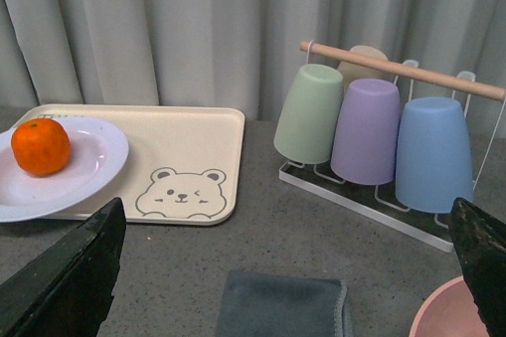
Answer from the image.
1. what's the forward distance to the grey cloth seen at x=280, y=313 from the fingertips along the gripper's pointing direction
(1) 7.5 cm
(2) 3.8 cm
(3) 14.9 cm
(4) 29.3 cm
(3) 14.9 cm
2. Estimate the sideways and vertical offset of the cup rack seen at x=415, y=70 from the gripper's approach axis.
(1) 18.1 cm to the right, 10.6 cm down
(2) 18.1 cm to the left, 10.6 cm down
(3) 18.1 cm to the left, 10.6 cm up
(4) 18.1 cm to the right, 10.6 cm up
(1) 18.1 cm to the right, 10.6 cm down
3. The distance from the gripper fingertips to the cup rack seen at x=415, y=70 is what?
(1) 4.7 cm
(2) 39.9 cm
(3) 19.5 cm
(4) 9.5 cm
(2) 39.9 cm
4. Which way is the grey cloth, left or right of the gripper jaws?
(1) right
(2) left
(1) right
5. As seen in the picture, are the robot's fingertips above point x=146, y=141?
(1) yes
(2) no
(2) no
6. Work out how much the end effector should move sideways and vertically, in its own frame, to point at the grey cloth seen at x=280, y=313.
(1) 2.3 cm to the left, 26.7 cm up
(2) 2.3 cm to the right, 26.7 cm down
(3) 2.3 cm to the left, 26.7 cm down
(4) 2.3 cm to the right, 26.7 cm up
(2) 2.3 cm to the right, 26.7 cm down
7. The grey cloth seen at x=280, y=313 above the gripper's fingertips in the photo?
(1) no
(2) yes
(1) no
